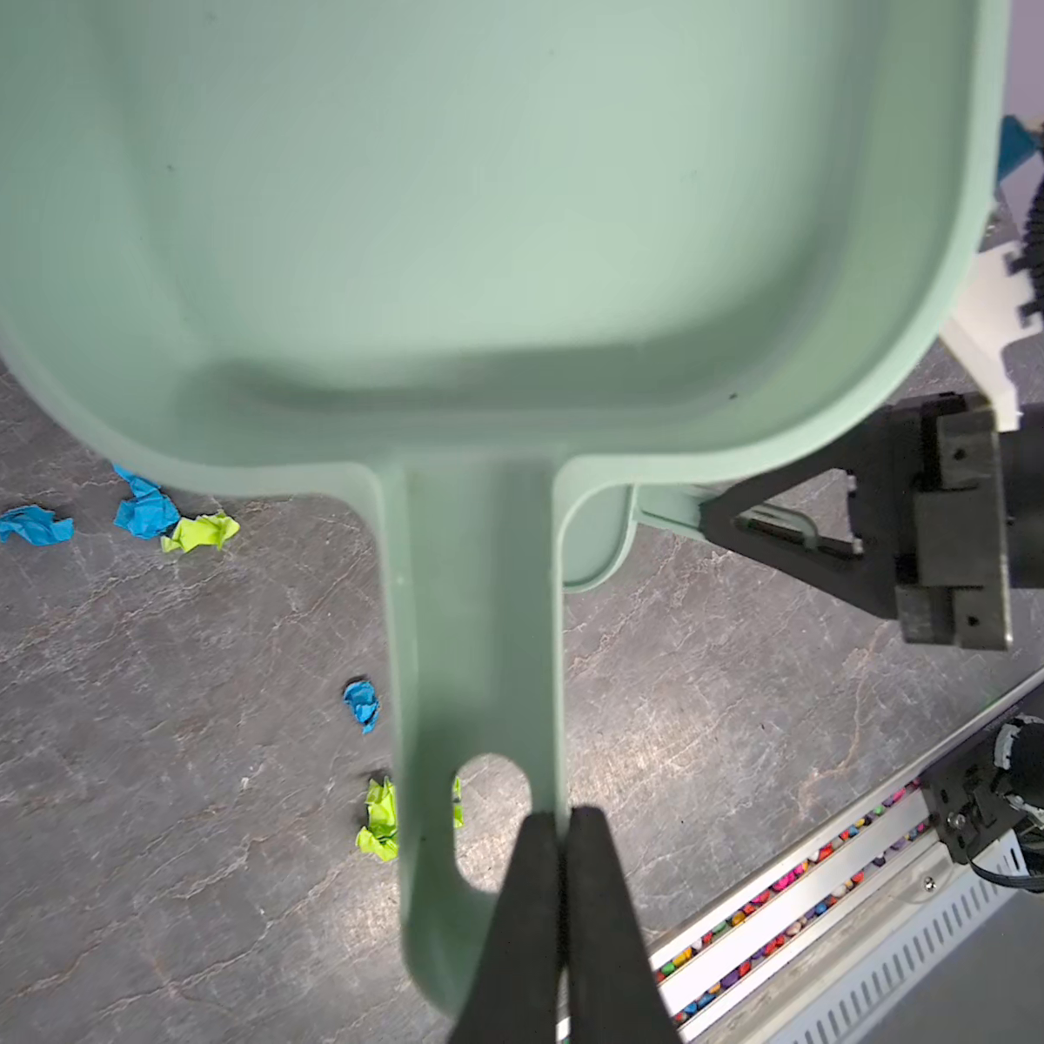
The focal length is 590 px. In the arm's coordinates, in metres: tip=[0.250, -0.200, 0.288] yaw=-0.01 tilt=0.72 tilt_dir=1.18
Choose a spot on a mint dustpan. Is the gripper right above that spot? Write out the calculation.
Mint dustpan: at (455, 227)
Going straight down, the gripper lands at: (545, 853)
Offset right in the picture ~ -0.018 m
Offset up in the picture ~ 0.096 m
Picture right, in the arm's axes = (cos(yaw), sin(yaw)) = (cos(-0.01), sin(-0.01)) = (1.000, -0.010)
Picture up, in the arm's axes = (-sin(yaw), cos(yaw)) = (0.010, 1.000)
Move = offset right * picture right + offset up * picture up = -0.018 * (1.000, -0.010) + 0.096 * (0.010, 1.000) = (-0.017, 0.096) m
New position = tip + move = (0.250, -0.200) + (-0.017, 0.096) = (0.233, -0.104) m
Length of the move = sqrt((-0.017)**2 + 0.096**2) = 0.097 m
Lined up (within 0.02 m)? 0.097 >= 0.02, so no
